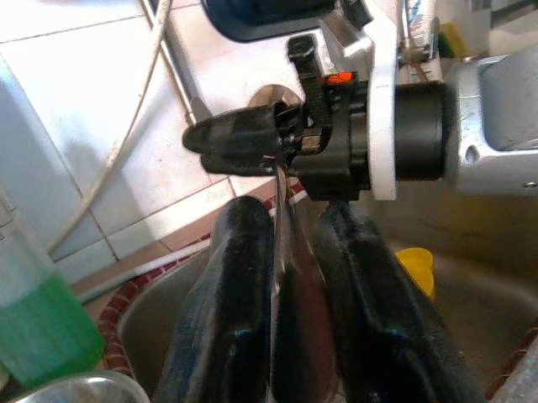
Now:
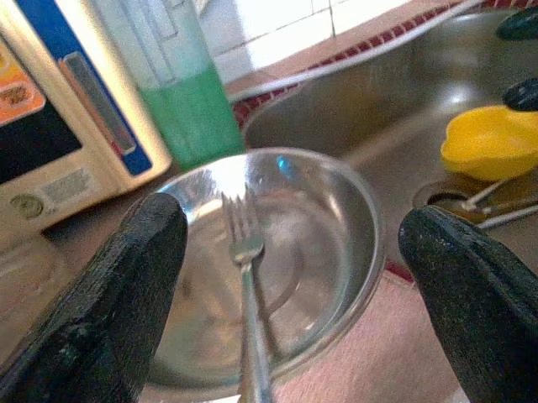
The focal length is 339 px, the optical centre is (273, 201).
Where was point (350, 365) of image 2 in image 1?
out of view
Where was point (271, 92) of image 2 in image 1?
[162, 267]
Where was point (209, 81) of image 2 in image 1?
[40, 298]
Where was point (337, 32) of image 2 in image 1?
[238, 194]
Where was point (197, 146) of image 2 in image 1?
[29, 367]
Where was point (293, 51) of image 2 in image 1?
[196, 217]
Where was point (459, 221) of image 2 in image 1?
on the gripper
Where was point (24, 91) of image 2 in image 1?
out of view
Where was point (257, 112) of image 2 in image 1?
[145, 289]
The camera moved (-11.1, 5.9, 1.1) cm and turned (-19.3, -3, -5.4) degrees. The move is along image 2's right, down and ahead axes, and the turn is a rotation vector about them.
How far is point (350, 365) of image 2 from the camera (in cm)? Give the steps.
Match in image 1: out of view, so can't triangulate
Depth by eye: about 15.0 cm
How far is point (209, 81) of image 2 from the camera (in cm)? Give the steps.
Match in image 1: (40, 298)
Lens distortion: small
With the camera's turn undone = (40, 298) rotated by (19.3, 3, 5.4) degrees = (69, 160)
Disparity in x = 69 - 209 = -140 px
Pixels from centre = 69 - 273 = -204 px
Depth = (focal length * move right - pixels from centre * move ahead) / disparity = (339 * (-11.1) - (-204) * 1.1) / (-140) = (-3762.9 - (-224.4)) / (-140) = -3538.5 / (-140) = 25.3 cm
